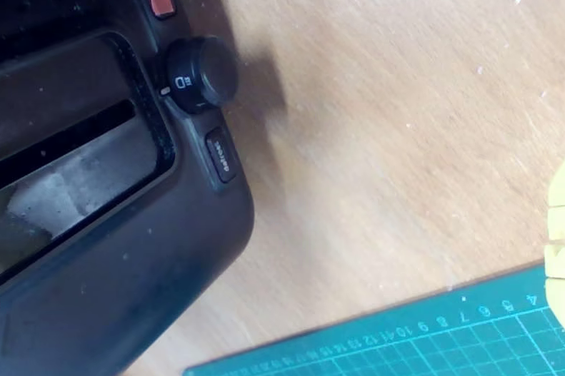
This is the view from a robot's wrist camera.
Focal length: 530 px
Q1. The black dial width? Answer in meters.
A1. 0.039

